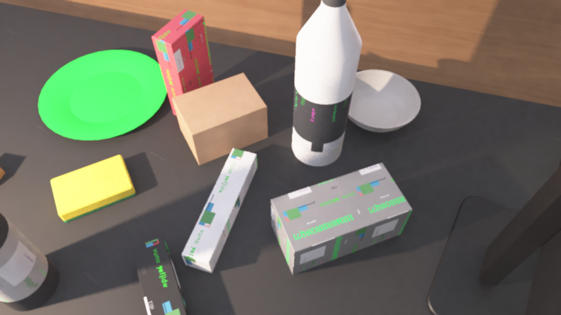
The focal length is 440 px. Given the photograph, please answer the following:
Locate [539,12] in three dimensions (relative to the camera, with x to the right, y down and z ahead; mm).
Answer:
(486, -272, 827)

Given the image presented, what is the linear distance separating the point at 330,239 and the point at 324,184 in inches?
3.47

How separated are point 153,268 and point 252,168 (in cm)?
21.7

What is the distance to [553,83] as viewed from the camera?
0.938 metres

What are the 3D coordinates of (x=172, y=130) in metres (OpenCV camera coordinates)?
(-0.197, -0.048, 0.801)

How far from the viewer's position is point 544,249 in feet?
1.659

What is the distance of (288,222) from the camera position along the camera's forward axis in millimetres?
604

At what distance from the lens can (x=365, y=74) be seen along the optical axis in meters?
0.832

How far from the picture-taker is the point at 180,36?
2.233 ft

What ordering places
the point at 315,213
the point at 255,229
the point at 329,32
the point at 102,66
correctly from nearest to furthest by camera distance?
the point at 329,32, the point at 315,213, the point at 255,229, the point at 102,66

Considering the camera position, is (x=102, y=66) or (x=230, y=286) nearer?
(x=230, y=286)

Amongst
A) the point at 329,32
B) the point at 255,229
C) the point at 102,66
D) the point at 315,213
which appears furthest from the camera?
the point at 102,66

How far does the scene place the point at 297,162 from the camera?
29.98 inches

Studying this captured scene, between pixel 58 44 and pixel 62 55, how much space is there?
38mm

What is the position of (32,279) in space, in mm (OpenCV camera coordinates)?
(-321, 158, 570)

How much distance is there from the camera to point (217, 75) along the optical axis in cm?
88.7

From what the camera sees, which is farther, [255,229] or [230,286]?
[255,229]

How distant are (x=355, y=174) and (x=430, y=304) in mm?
207

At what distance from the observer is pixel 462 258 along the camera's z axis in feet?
2.125

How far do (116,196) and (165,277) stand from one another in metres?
0.174

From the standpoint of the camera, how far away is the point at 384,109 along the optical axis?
831 millimetres

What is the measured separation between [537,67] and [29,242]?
0.975m
